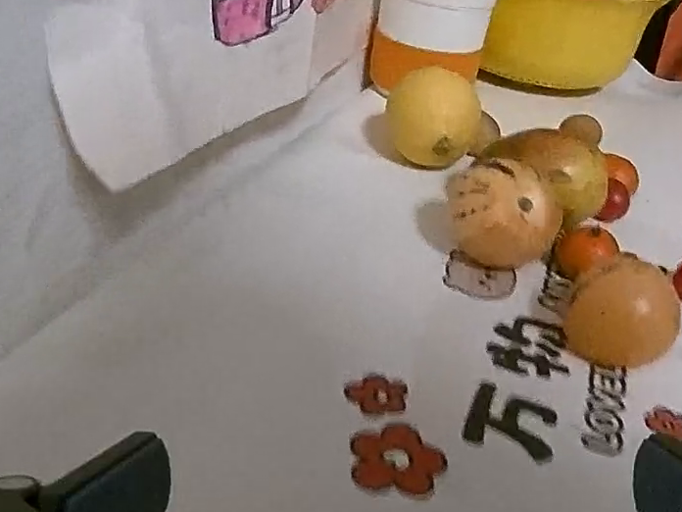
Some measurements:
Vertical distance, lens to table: 16.9 centimeters
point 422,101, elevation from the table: 3.9 centimeters
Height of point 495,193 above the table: 3.7 centimeters
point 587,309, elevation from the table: 2.0 centimeters
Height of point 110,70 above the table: 8.5 centimeters
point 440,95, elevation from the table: 4.3 centimeters
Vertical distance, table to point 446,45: 4.6 centimeters
